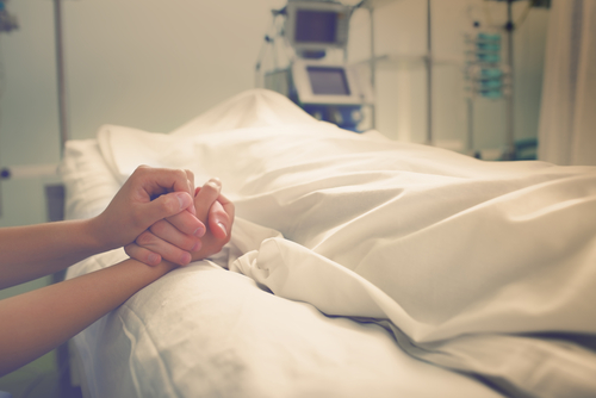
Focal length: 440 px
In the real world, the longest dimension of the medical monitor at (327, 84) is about 0.34 m.
